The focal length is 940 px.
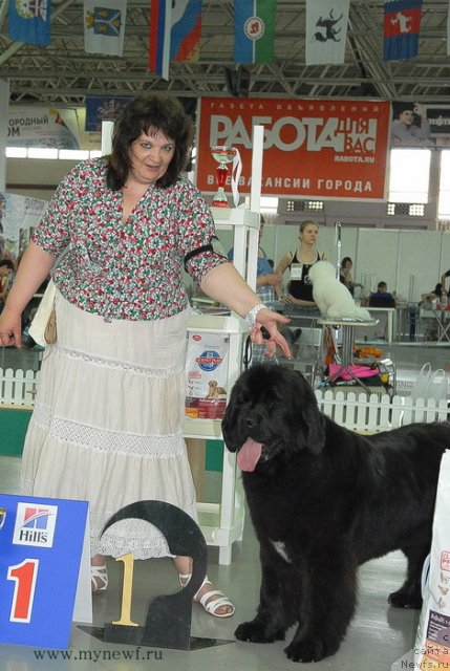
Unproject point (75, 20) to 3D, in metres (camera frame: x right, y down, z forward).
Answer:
(-2.56, -5.38, 15.98)

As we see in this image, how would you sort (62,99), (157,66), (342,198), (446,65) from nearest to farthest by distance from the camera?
(157,66) → (342,198) → (446,65) → (62,99)

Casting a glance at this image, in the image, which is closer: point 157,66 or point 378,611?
point 378,611

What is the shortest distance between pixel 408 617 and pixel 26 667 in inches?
52.8

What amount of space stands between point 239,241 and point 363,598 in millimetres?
1454

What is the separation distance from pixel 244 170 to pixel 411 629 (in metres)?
10.4

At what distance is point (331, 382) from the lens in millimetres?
7246

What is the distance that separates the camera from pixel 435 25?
15.6m

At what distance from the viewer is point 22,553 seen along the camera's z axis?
265 cm

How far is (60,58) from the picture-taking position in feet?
60.5

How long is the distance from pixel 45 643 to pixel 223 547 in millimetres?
1250

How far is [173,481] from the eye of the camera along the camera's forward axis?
2998mm

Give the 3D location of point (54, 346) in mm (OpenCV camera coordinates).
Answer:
(-538, 35, 2945)

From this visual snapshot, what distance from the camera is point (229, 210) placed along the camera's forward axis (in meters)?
3.72

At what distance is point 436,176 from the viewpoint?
74.6ft

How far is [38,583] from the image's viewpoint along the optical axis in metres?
2.62

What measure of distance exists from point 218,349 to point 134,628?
1.40 meters

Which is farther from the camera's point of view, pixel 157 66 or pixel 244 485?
pixel 157 66

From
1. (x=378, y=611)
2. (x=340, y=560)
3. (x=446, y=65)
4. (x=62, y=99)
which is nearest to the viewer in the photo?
(x=340, y=560)

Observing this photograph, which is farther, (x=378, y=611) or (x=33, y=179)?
(x=33, y=179)

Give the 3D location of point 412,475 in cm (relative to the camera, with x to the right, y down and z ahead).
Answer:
(59, 44, 295)

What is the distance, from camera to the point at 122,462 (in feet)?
9.53

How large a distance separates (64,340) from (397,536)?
1.21 metres
